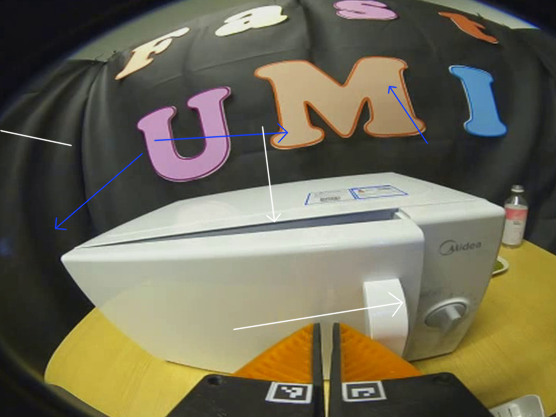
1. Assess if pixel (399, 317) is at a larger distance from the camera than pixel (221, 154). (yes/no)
No.
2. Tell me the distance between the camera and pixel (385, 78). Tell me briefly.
About 46.8 cm from the camera.
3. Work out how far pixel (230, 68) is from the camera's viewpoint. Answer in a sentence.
The depth is 50.4 cm.
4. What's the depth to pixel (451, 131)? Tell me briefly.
46.1 cm, roughly.
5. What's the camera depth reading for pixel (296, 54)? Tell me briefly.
About 47.8 cm.
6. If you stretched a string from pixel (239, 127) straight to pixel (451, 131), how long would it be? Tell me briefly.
Around 50.1 cm, point to point.
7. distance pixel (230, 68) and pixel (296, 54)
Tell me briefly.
roughly 15.7 cm
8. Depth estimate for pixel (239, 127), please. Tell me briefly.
54.4 cm.
